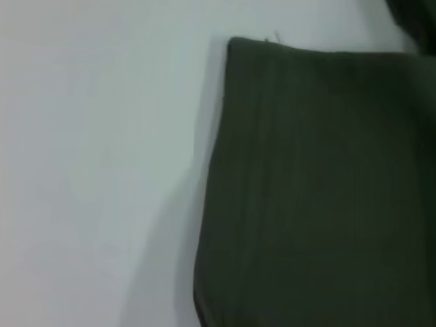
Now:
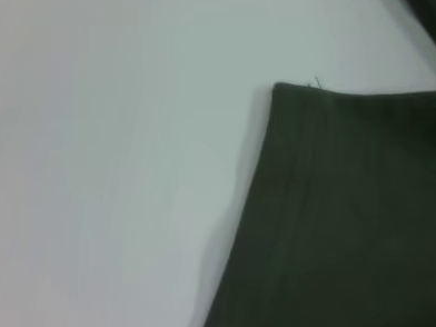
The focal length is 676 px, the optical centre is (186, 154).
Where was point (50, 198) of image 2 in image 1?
out of view
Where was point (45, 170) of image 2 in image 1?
out of view
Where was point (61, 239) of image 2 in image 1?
out of view
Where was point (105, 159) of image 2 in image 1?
out of view
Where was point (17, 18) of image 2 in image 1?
out of view
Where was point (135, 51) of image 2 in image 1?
out of view
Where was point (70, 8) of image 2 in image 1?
out of view
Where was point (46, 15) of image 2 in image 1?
out of view
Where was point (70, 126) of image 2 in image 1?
out of view
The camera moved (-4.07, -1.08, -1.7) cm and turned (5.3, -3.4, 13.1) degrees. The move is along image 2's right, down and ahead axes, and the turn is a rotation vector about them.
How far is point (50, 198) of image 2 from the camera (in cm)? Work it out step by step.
Same point in image 1: out of view, so can't triangulate
Depth by eye ≈ 24.9 cm
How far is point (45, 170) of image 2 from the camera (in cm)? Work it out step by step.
Same point in image 1: out of view, so can't triangulate
Depth by eye ≈ 25.5 cm
